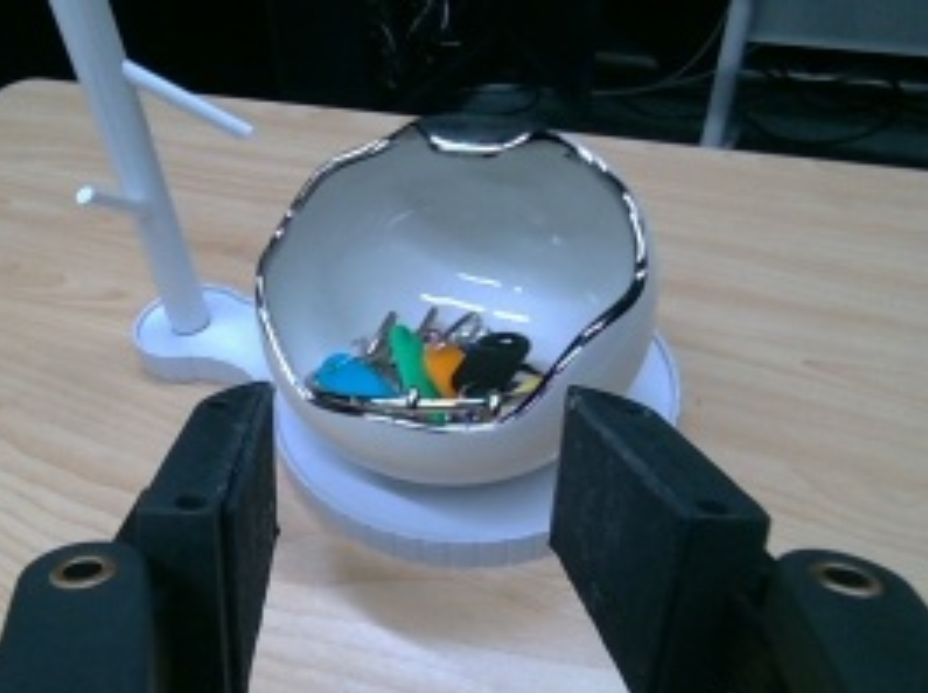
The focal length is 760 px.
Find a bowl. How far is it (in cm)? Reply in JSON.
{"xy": [456, 288], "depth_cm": 31.3}
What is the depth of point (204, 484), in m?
0.08
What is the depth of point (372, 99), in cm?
167.3
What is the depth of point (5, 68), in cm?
118.7
